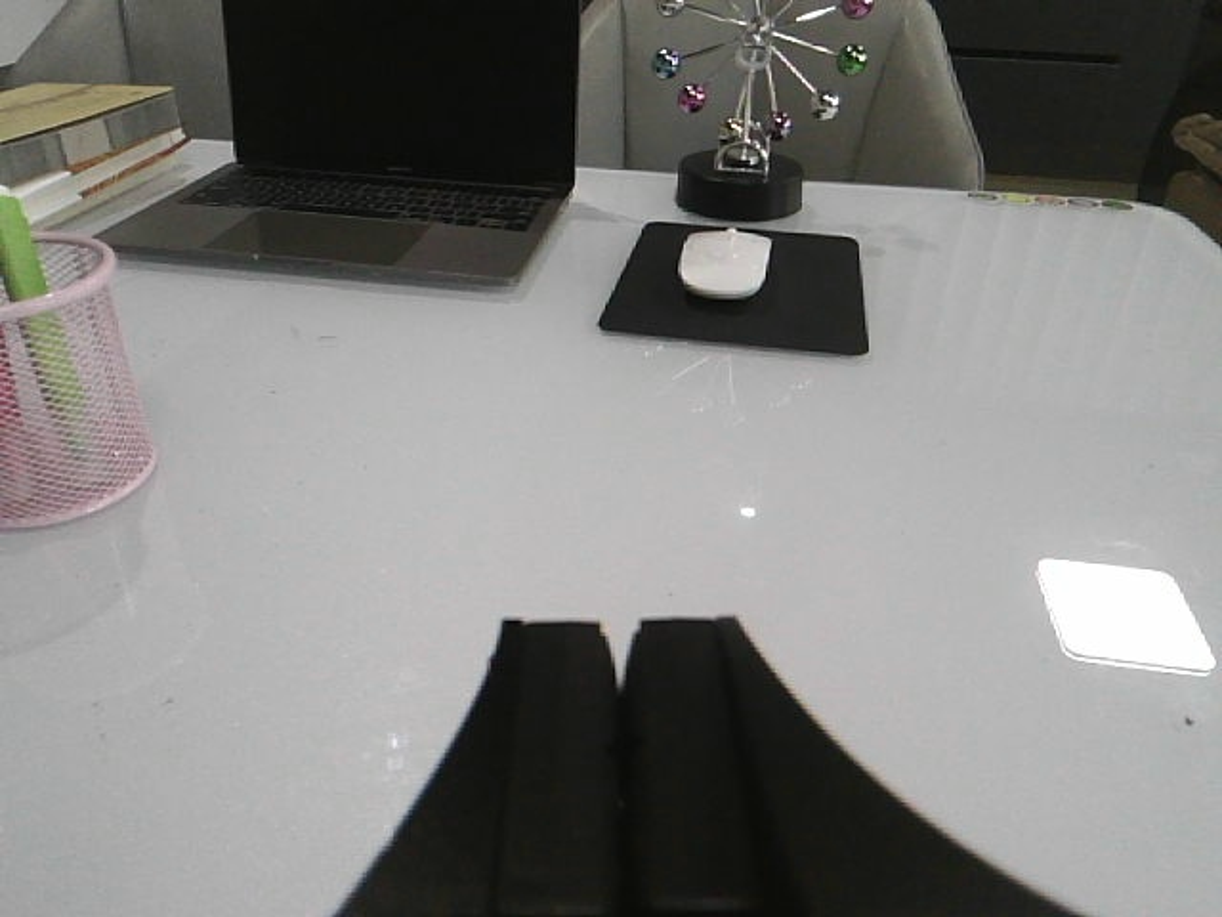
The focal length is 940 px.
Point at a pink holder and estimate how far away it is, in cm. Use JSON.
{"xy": [79, 449], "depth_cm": 39.5}
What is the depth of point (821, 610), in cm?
36.5
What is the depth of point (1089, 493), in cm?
43.8
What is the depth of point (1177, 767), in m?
0.306
